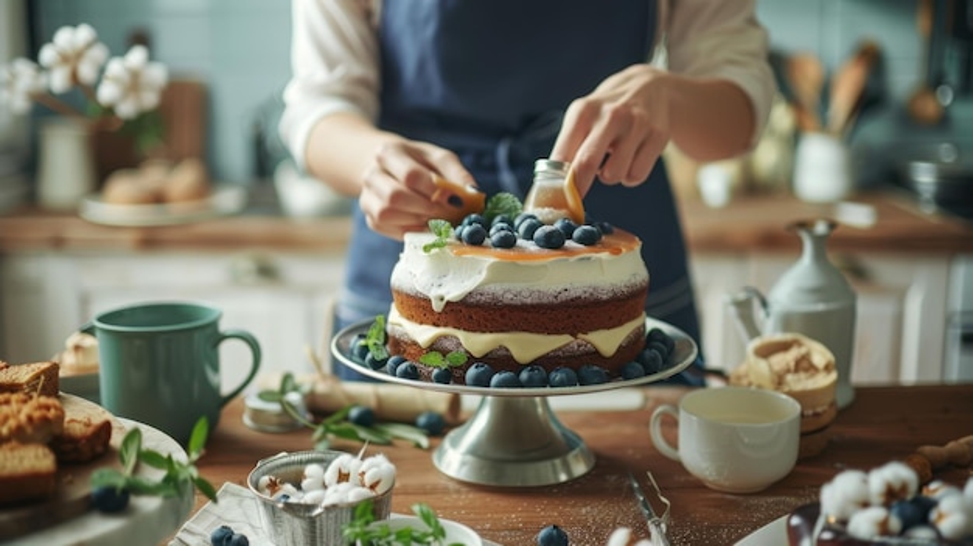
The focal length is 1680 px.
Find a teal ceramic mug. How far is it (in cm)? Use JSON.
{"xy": [165, 364], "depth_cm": 135.9}
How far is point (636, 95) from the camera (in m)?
1.454
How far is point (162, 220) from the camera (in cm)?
239.5
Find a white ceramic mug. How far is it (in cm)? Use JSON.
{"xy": [732, 436], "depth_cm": 128.8}
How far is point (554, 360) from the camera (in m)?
1.308
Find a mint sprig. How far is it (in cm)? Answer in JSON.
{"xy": [157, 461], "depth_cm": 108.9}
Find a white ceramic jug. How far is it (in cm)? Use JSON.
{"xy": [807, 304], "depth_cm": 149.1}
